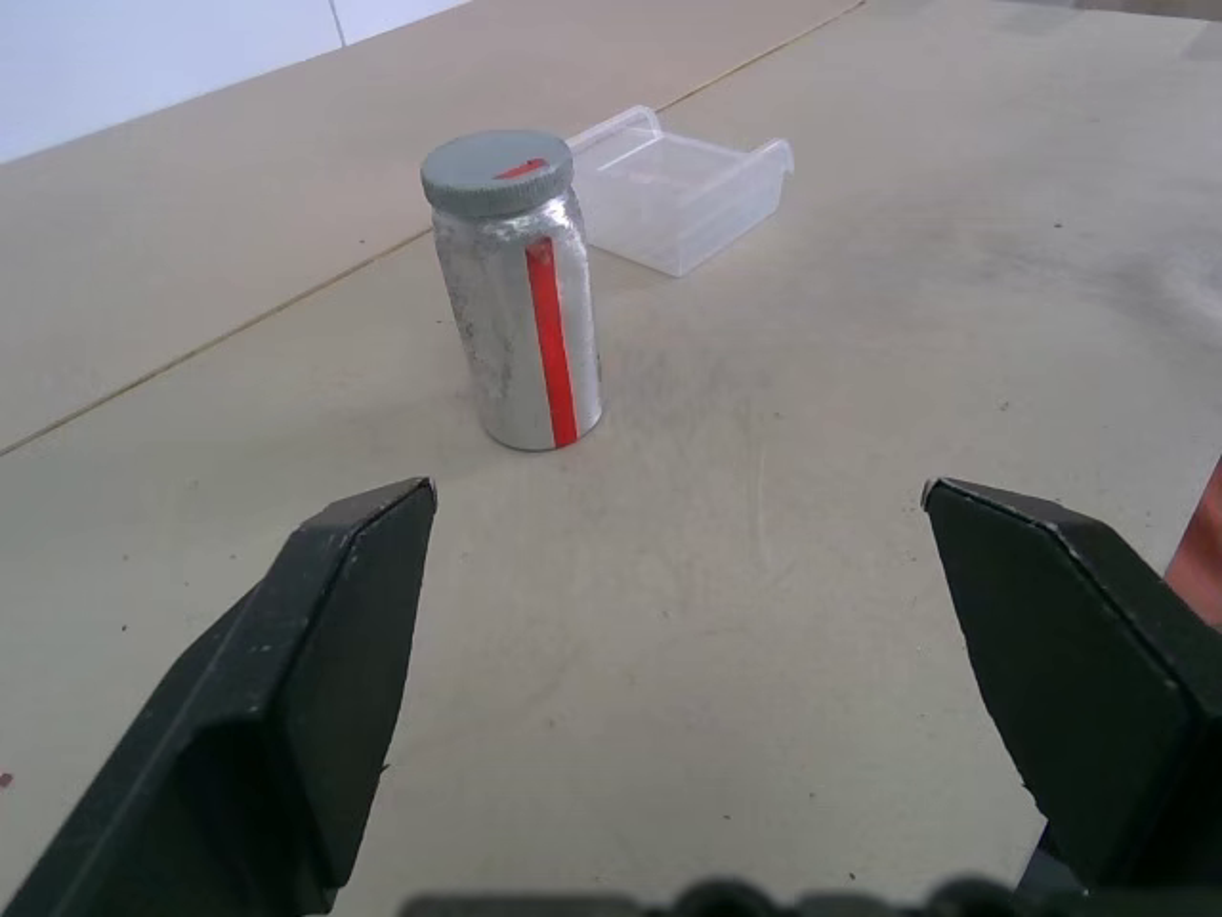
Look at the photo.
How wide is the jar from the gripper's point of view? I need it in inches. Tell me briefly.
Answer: Somewhere near 1.9 in.
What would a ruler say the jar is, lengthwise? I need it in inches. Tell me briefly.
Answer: Maybe 4.6 in.
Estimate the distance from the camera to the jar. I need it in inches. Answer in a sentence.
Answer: I'd say 10.2 in.
